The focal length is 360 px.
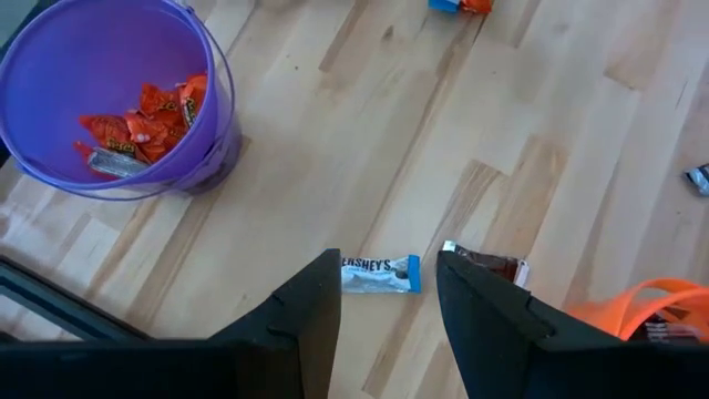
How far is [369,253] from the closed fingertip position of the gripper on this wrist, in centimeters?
22.2

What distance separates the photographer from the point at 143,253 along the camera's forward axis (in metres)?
0.33

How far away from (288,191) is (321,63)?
136mm

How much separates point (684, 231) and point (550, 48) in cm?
21.7

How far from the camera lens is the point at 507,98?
35.7 cm

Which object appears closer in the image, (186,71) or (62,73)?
(62,73)

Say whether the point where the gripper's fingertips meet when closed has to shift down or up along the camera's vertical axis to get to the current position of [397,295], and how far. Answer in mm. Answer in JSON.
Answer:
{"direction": "down", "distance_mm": 64}

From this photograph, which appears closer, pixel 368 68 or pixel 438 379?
pixel 438 379

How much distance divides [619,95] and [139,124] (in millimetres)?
444

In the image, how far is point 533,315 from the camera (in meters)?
0.07

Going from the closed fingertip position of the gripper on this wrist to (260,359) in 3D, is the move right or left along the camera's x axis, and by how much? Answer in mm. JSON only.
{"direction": "left", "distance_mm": 21}

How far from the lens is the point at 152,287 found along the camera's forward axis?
326 millimetres

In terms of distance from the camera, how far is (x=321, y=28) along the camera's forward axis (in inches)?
14.64

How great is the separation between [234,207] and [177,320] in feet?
0.37

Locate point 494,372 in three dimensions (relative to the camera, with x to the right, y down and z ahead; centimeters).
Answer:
(2.7, 3.4, 7.1)

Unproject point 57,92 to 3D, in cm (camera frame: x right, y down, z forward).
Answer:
(-23.0, -8.4, 27.1)

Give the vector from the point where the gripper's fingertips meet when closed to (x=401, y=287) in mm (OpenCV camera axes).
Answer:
(27, 52, 194)

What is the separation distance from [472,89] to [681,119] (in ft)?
0.68

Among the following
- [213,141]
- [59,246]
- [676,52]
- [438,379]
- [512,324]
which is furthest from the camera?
[676,52]

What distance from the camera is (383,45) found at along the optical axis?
1.207 feet

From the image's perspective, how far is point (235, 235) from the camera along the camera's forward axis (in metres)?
0.33

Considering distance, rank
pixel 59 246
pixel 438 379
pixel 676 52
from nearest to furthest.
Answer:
pixel 438 379, pixel 59 246, pixel 676 52

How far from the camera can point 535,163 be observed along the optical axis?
345mm

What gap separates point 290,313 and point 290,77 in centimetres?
33.5

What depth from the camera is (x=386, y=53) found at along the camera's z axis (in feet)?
1.20

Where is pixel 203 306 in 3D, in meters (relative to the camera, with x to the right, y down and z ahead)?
(-0.139, 0.093, 0.322)

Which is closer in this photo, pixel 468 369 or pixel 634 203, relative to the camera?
pixel 468 369
